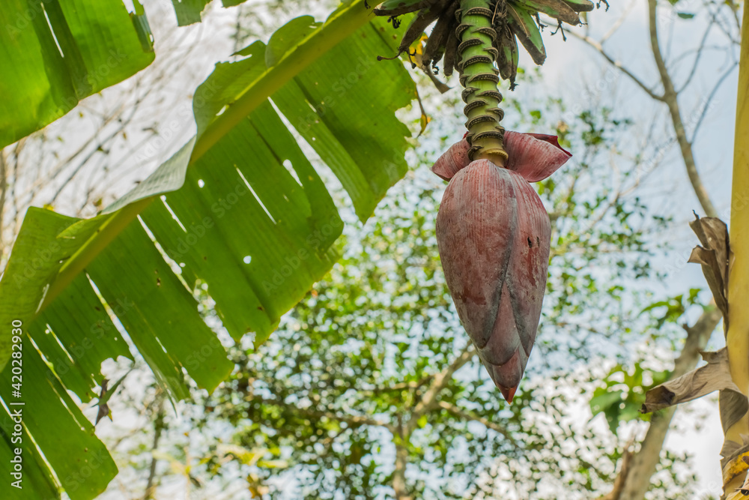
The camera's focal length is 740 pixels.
please estimate depth for the dried brown leaf located at x=714, y=258
A rough figure will do.
79cm.

Find the distance between the spot at x=36, y=257 and the camera. A rough figure will do.
81cm.

Less than 100cm between the lens and the green banana located at x=507, y=55? (Y/N)
Y.

How far does the camera sit from the spot at x=201, y=167? A rough figure will do.
106cm.

What is the depth value of the spot at x=91, y=31? A rough figure will do.
97cm.

Find the distance between the spot at x=62, y=32 and the camera. A rough figure will do.
98cm.

